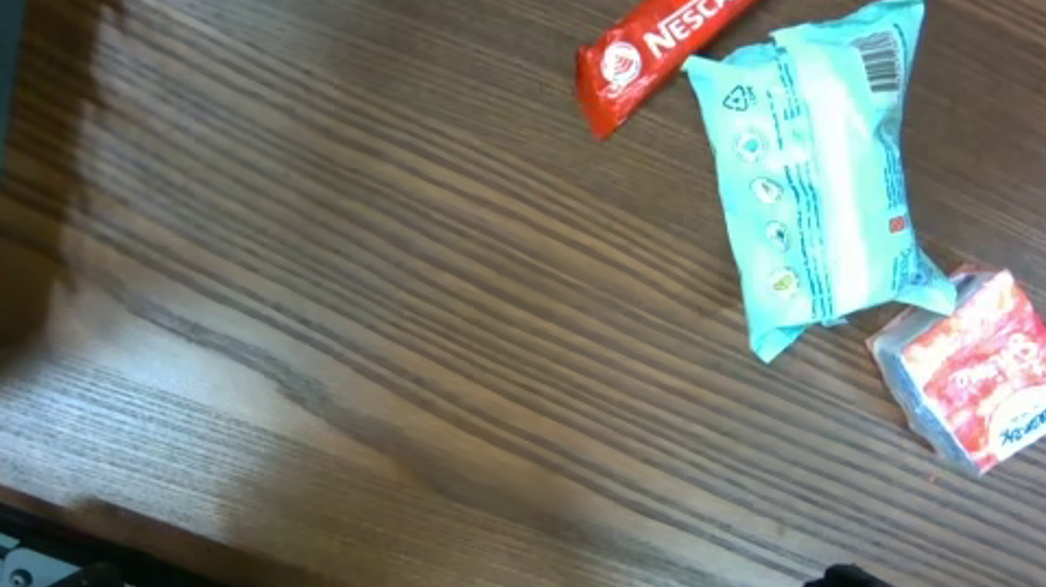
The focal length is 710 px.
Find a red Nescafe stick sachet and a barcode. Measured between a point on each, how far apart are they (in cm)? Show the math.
Red Nescafe stick sachet: at (645, 46), depth ≈ 26.6 cm
Barcode: at (878, 46), depth ≈ 24.5 cm
Difference across the image ≈ 7.7 cm
Depth difference = 26.6 - 24.5 = 2.1 cm
Straight-line distance = √(difference across the image² + depth difference²) = √(7.7² + 2.1²) = 8.0 cm
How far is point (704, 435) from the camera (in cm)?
32.1
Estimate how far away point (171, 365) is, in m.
0.314
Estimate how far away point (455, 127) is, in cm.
28.5
